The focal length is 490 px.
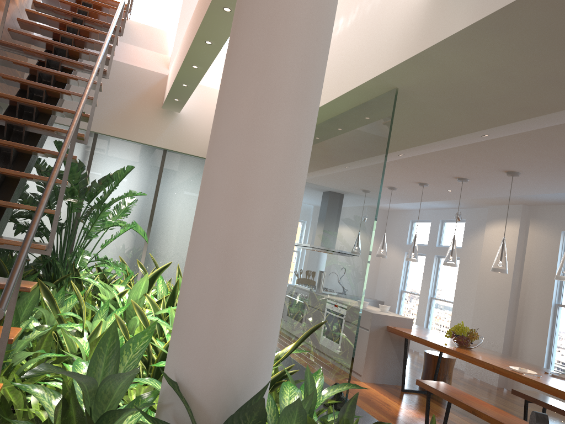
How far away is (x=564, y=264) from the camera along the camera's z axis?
13.2ft

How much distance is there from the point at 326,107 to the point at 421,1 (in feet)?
3.23

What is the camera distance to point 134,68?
5415 millimetres

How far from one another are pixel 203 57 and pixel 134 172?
2.16 metres

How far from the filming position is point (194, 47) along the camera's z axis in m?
3.57

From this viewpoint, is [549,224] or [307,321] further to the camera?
[549,224]

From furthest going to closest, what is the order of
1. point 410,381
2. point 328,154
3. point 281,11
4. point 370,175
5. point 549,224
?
point 549,224
point 410,381
point 328,154
point 370,175
point 281,11

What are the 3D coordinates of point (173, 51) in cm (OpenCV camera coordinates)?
(-125, -184, 561)

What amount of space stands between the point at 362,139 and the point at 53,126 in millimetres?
3850

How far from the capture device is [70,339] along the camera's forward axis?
2.58 metres

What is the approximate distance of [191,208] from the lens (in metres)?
5.68

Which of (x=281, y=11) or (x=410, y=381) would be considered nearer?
(x=281, y=11)

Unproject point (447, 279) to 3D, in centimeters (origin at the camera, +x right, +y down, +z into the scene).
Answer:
(301, 122, 893)

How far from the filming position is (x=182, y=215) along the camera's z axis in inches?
222

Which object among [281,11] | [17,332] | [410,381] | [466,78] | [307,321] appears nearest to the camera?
[281,11]

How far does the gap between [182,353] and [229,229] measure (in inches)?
14.8

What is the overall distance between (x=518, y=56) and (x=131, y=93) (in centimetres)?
439

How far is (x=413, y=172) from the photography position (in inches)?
221

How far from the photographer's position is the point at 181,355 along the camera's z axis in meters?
1.40

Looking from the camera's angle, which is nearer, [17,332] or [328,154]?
[17,332]

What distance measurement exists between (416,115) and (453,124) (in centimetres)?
24

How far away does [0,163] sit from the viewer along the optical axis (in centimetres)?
286

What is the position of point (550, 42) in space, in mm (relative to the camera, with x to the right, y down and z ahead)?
(975, -616, 1777)
